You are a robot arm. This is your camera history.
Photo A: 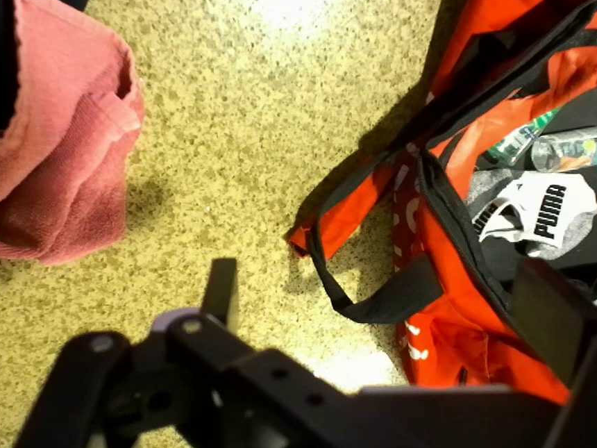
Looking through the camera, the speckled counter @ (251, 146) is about 41.0 centimetres away.
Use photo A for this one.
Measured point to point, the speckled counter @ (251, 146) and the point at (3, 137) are 19.0 centimetres apart.
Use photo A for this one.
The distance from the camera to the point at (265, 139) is 41.2 centimetres.
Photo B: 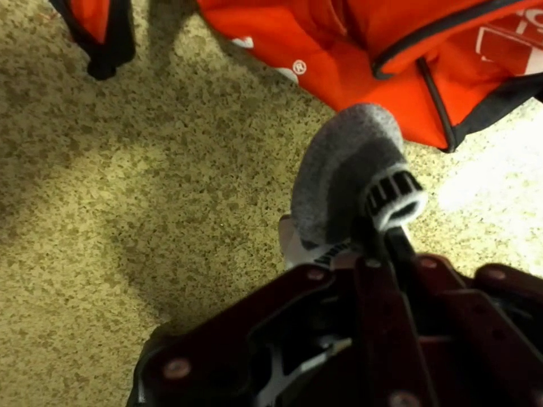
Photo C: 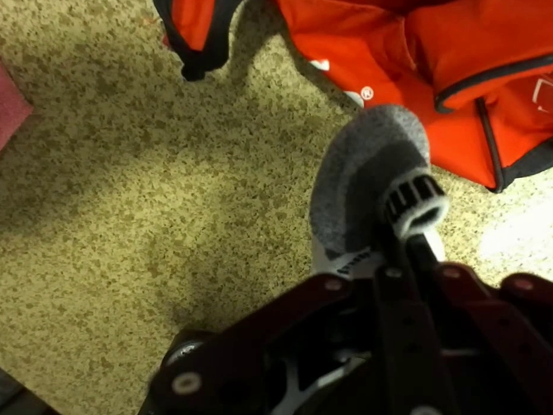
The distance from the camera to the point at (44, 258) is 46.0 centimetres.
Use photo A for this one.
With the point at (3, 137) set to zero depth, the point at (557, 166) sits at 19.8 centimetres.
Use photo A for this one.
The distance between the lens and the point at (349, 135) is 43.2 centimetres.
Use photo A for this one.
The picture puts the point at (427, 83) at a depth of 43.7 centimetres.
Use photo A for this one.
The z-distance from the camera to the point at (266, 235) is 44.2 centimetres.
